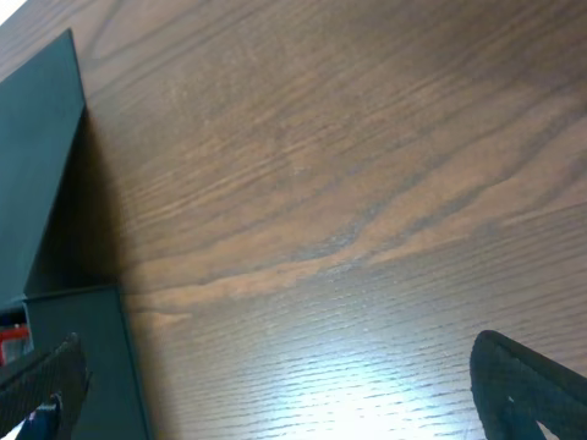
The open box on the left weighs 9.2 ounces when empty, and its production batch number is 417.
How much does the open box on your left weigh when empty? The open box weighs 9.2 ounces when empty.
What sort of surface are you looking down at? I am looking down at a brown wooden surface with visible grain.
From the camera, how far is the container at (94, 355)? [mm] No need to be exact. It's 288mm away.
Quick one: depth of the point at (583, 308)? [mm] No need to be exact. About 200mm.
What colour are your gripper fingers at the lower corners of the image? My gripper fingers are black.
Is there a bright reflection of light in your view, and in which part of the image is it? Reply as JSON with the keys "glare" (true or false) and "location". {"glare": true, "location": "bottom centre"}
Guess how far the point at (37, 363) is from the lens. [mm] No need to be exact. It's roughly 78mm from the lens.
